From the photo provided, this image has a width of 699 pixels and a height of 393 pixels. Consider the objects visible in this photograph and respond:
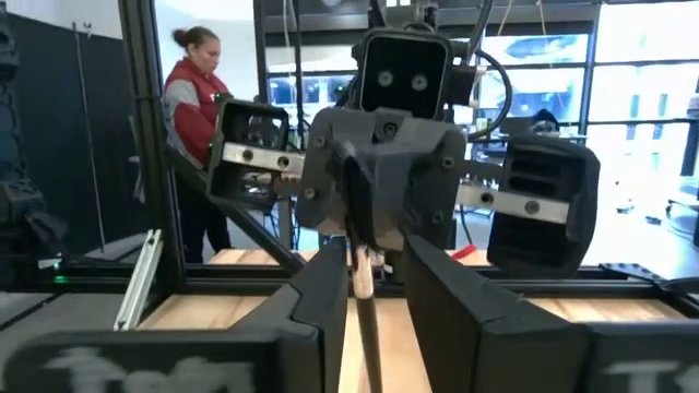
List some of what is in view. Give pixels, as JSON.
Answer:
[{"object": "thin makeup brush", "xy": [362, 300]}]

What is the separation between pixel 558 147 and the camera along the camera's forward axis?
14.9 cm

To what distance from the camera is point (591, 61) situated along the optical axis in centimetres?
393.4

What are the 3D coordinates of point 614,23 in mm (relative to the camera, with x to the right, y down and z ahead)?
(2943, -1867, 3873)

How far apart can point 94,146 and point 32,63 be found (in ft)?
2.002

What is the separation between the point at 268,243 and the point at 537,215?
0.426 m

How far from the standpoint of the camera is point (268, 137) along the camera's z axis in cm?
18.4

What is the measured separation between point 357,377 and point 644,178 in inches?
190.31

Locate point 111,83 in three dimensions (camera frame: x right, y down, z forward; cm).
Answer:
(-178.3, -83.0, 266.8)

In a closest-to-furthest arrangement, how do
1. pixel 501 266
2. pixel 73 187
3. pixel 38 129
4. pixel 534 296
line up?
pixel 501 266, pixel 534 296, pixel 38 129, pixel 73 187

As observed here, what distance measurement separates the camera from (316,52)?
3.817 m

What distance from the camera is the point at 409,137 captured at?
0.153 metres

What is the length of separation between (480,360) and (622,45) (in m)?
5.143

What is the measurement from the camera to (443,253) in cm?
9.1

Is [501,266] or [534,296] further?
[534,296]

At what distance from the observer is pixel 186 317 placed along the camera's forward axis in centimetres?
49.6

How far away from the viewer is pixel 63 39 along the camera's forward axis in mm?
2330

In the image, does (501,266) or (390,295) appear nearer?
(501,266)
